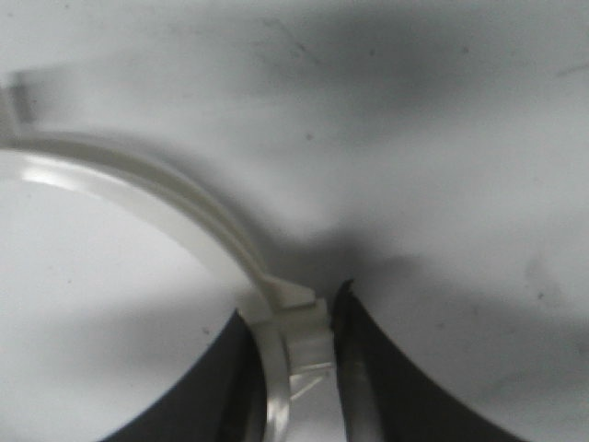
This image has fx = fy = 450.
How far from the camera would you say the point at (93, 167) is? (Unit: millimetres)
Roughly 97 mm
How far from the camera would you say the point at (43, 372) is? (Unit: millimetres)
Roughly 135 mm
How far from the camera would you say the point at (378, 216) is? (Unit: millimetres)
Roughly 120 mm
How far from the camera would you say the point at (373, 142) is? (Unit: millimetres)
Roughly 116 mm
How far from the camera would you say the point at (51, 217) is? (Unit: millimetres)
Roughly 122 mm
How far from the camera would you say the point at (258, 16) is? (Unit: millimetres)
Roughly 111 mm
